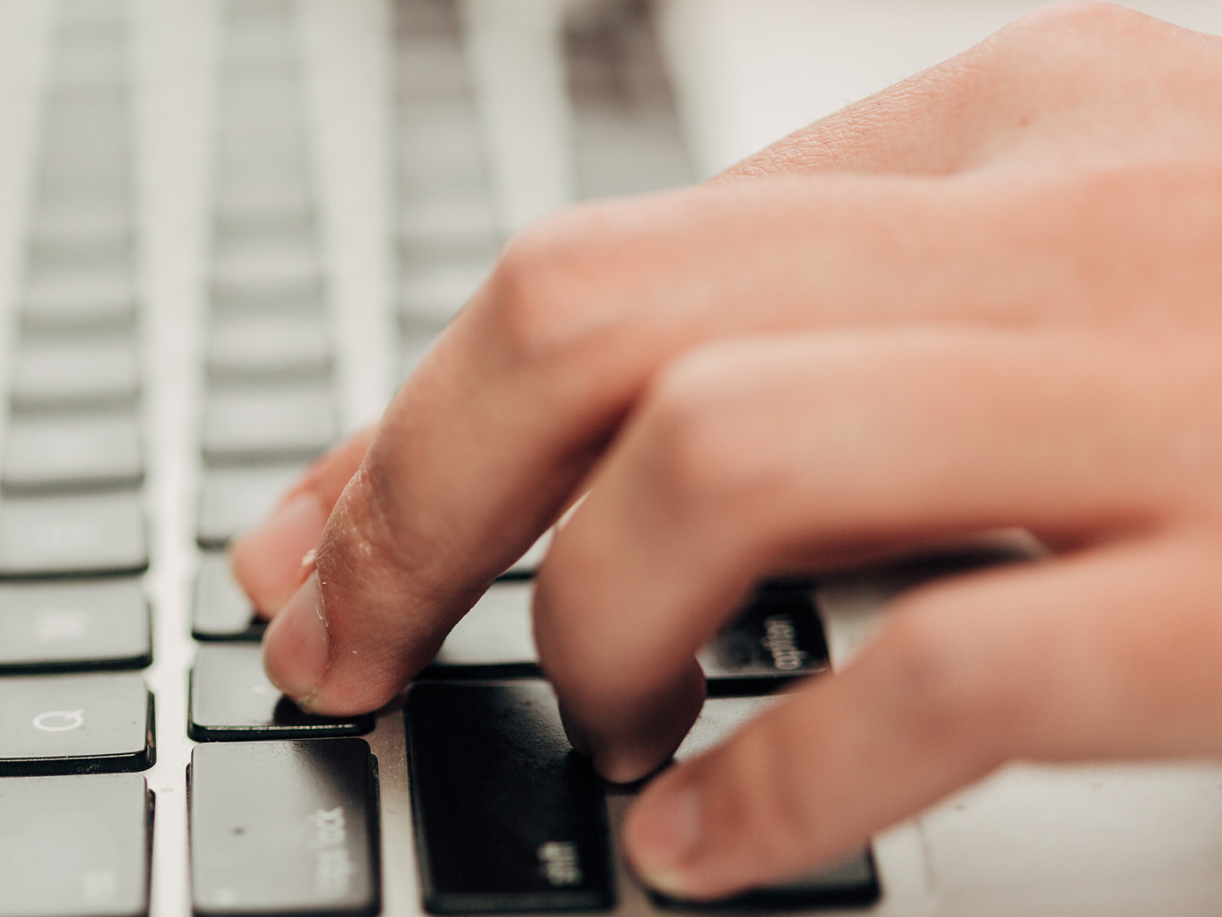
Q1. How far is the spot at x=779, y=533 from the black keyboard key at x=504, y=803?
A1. around 3.6 centimeters

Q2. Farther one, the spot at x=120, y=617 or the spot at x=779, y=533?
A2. the spot at x=120, y=617

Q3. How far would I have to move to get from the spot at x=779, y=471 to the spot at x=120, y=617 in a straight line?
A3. around 6.7 centimeters

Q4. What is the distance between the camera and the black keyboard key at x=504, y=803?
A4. around 17.2 centimeters

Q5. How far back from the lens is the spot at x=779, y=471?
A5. around 15.3 centimeters

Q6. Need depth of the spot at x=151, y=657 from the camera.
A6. around 18.6 centimeters

